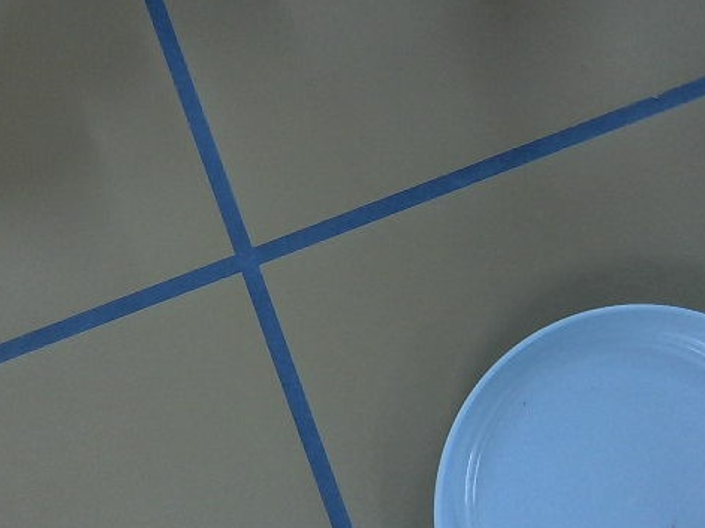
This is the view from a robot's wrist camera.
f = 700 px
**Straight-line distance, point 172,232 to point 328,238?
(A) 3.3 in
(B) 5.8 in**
(A)

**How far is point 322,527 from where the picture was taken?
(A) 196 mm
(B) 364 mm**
(B)

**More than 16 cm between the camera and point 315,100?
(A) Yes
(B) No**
(A)

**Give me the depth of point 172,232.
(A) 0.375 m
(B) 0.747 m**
(A)

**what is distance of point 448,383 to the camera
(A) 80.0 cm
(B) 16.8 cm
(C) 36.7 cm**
(C)

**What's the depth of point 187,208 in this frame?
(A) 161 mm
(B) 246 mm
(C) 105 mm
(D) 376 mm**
(D)

